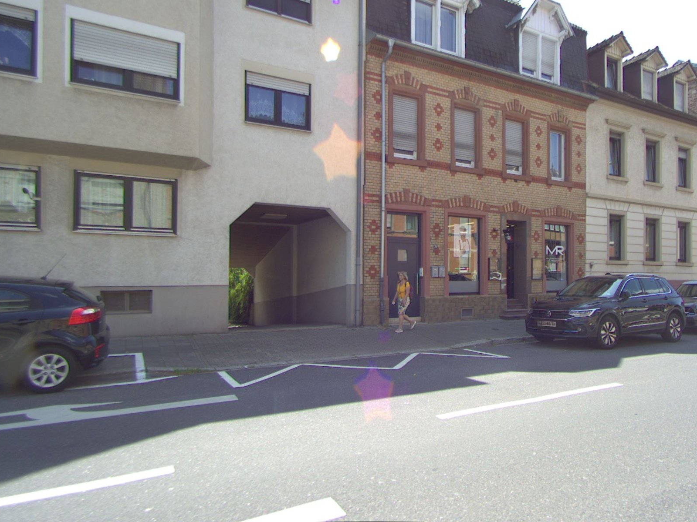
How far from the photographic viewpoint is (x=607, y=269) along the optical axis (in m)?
16.5

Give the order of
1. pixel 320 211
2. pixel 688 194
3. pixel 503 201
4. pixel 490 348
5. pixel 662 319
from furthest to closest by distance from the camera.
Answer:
pixel 688 194
pixel 503 201
pixel 320 211
pixel 662 319
pixel 490 348

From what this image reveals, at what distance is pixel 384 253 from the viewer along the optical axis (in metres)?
12.4

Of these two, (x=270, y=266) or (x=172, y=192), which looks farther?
(x=270, y=266)

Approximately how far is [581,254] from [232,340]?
13095 millimetres

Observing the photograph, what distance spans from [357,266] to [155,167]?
546 cm

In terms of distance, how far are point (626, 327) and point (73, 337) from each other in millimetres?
10598

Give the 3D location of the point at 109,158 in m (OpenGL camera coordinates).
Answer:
(-5.08, 2.11, -9.49)

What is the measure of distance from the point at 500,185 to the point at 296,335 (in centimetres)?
846

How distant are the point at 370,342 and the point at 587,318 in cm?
475

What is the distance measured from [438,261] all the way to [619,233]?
920 centimetres

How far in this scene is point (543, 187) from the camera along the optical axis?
1492 centimetres

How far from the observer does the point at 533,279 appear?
1476 centimetres

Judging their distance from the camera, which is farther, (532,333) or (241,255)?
(241,255)

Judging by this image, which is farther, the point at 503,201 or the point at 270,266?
the point at 270,266

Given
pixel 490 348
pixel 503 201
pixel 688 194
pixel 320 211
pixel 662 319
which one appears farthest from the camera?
pixel 688 194

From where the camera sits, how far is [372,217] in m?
12.1

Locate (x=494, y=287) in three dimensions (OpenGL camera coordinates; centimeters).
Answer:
(487, -84, -1399)

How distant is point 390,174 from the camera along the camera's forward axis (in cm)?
1230

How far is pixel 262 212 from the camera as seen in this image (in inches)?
515

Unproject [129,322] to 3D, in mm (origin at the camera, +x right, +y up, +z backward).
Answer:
(-4785, -1313, -9707)

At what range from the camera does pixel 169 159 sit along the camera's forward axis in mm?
9737

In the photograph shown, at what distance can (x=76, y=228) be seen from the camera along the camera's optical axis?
9336mm
